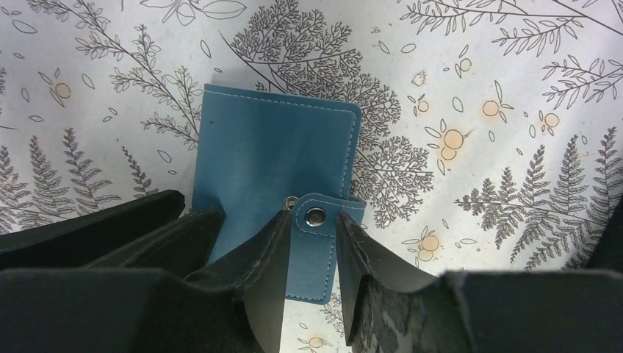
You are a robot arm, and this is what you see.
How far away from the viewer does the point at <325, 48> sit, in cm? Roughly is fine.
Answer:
16cm.
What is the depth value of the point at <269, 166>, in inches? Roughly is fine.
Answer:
6in.
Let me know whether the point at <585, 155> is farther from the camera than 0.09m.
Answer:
Yes
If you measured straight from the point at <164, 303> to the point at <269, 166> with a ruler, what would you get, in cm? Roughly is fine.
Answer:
About 12cm, straight-line.
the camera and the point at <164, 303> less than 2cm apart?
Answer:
No
